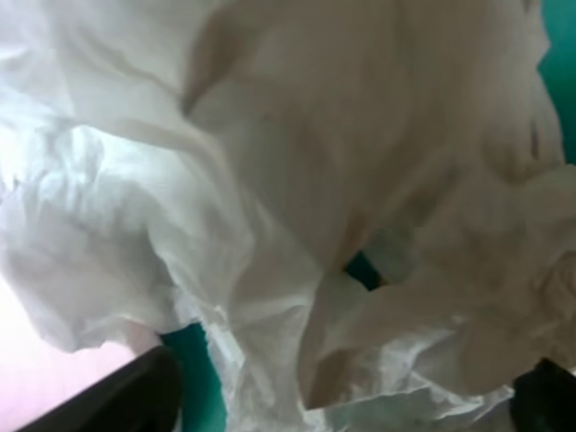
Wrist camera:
Prompt: In three-dimensional space, how far apart are the point at (x=49, y=140) and the point at (x=168, y=103)?
Response: approx. 0.031 metres

Prompt: the camera and the point at (x=481, y=56) more than 0.05 metres apart? Reply YES or NO.
Response: YES

Prompt: How far do you reckon the point at (x=481, y=56) is from the point at (x=527, y=22)?
Response: approx. 0.013 metres

